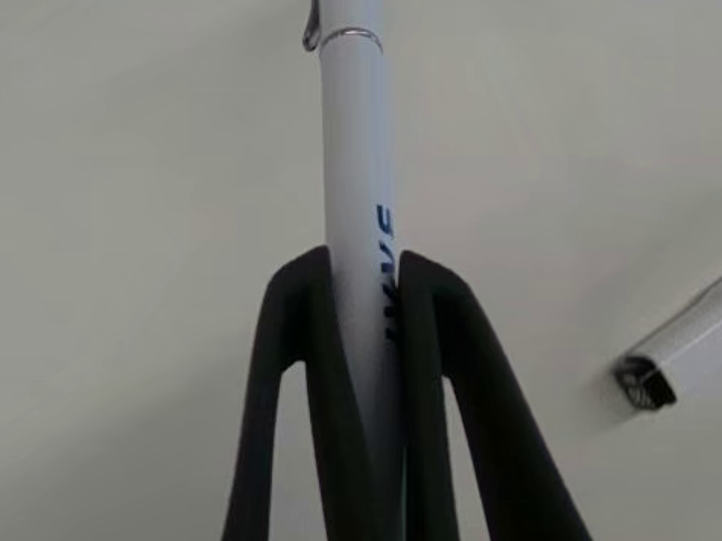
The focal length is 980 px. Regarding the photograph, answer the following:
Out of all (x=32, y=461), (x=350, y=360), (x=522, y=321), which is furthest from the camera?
(x=522, y=321)

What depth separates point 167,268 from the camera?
0.213 metres

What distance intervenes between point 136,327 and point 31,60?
63mm

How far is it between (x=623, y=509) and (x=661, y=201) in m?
0.073

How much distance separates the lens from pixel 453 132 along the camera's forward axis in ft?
0.752

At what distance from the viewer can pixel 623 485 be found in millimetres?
227

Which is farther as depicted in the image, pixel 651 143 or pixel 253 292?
pixel 651 143

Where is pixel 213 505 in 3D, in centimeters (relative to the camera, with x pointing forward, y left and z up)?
(20.8, 3.2, -5.1)

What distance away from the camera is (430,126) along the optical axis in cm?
22.8

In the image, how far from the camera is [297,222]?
8.65 inches

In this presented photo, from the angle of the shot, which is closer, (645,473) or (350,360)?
(350,360)

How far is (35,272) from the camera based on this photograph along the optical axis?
0.207 metres

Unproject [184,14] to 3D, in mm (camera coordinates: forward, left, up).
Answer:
(220, 40, 57)

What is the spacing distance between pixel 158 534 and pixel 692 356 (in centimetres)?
12.3

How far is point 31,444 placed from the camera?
203 mm

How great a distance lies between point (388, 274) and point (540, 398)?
11.4cm

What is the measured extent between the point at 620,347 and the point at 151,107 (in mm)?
120

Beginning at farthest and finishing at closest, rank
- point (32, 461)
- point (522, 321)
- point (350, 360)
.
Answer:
point (522, 321) → point (32, 461) → point (350, 360)

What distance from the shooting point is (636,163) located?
23.7 centimetres

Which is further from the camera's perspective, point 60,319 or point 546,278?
point 546,278

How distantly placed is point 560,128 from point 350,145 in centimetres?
11.9

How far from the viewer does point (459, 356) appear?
0.113 metres

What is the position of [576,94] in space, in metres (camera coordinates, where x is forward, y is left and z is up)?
(0.236, -0.050, 0.041)
